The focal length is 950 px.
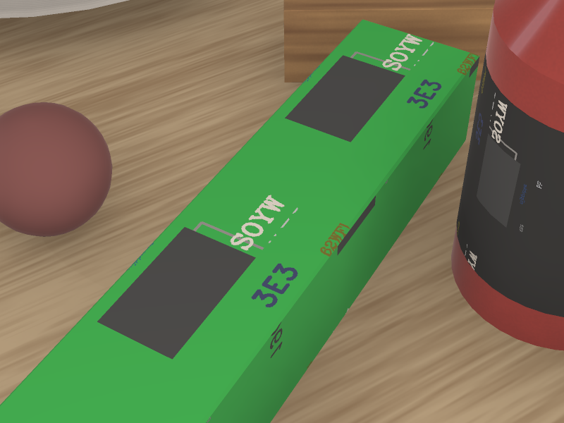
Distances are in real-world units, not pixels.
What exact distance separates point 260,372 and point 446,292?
0.080 m

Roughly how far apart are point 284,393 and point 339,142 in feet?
0.252

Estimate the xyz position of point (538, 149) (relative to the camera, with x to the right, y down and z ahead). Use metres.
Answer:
(0.063, -0.015, 0.233)

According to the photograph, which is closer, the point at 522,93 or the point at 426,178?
the point at 522,93

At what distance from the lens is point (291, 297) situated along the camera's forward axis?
0.793ft

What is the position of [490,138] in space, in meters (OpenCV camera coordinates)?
(0.055, -0.019, 0.248)

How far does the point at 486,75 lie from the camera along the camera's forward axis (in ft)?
0.805

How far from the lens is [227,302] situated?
241 millimetres

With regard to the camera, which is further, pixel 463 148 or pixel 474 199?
pixel 463 148

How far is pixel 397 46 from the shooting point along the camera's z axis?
0.320m

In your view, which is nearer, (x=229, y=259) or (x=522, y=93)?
(x=522, y=93)

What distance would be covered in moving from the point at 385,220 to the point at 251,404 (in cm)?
7.7

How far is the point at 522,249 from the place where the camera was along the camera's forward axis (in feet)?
0.840

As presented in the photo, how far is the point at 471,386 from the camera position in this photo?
0.268 metres

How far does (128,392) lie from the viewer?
0.726 feet

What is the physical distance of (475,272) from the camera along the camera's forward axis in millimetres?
279

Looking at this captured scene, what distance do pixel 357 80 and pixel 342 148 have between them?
3.4 cm
